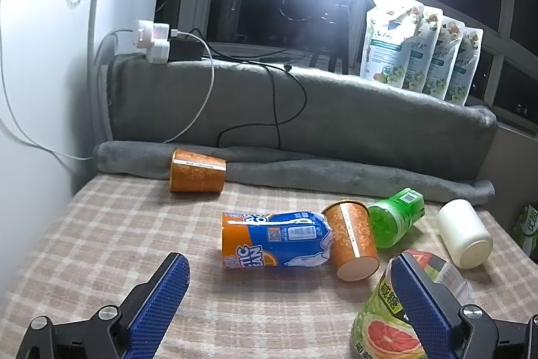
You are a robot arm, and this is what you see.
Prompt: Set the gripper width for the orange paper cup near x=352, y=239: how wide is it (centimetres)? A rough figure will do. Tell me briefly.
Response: The orange paper cup near x=352, y=239 measures 5cm across.

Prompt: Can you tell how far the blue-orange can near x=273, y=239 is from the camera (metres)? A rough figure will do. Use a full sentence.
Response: Seen from the camera, the blue-orange can near x=273, y=239 lies at a depth of 0.28m.

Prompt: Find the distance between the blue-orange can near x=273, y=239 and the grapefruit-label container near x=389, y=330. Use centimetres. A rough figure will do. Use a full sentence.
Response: In the real scene, the blue-orange can near x=273, y=239 and the grapefruit-label container near x=389, y=330 are separated by 15cm, point to point.

